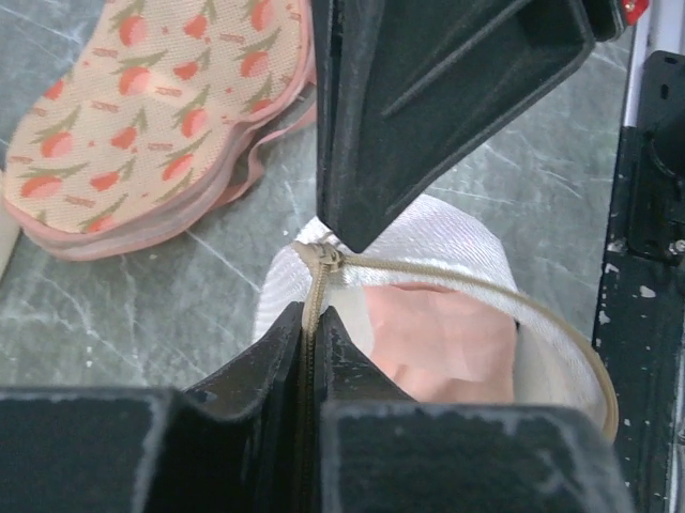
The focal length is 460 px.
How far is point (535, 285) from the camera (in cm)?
36.0
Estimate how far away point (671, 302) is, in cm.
35.3
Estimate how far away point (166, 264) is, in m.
0.369
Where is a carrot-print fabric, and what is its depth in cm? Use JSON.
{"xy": [158, 118], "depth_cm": 38.5}
